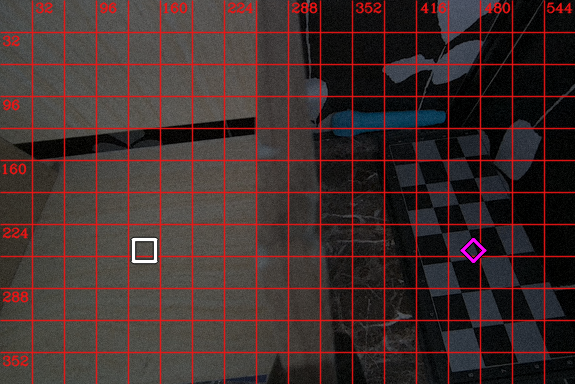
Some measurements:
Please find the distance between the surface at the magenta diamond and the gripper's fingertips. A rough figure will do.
Looks like 348 mm.
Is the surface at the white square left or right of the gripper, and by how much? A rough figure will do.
Approximately 110 mm left.
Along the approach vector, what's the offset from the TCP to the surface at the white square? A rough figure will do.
Approximately 67 mm.
